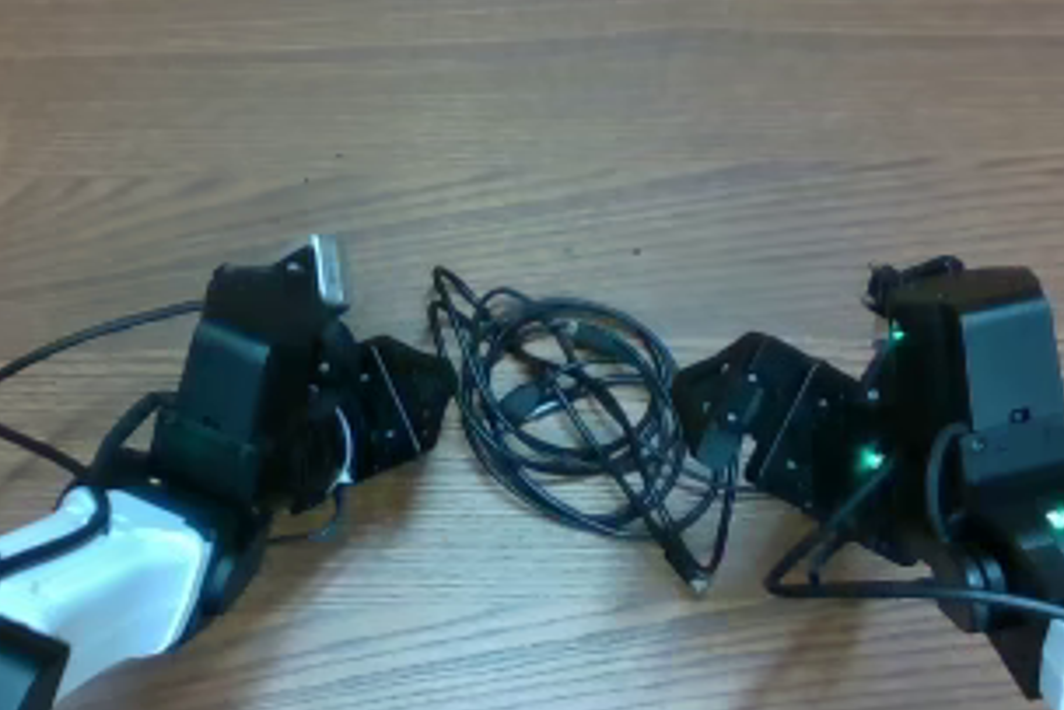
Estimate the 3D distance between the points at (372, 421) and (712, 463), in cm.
17.3
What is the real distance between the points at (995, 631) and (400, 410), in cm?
30.9
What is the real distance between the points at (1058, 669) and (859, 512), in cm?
16.0
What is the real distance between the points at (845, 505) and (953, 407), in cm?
9.7
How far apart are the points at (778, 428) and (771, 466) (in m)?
0.02
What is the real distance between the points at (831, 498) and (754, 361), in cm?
7.1
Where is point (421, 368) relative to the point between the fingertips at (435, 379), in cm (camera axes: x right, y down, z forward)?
-0.9, -0.6, -3.4
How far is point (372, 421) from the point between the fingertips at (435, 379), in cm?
10.3
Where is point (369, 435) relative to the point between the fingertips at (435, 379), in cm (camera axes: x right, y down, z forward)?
-3.6, 2.9, -9.4
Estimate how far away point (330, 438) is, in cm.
79.0
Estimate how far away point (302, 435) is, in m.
0.78
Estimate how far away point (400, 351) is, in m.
0.85
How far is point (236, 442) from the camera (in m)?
0.71
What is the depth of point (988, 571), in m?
0.58
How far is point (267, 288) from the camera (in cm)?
73.0
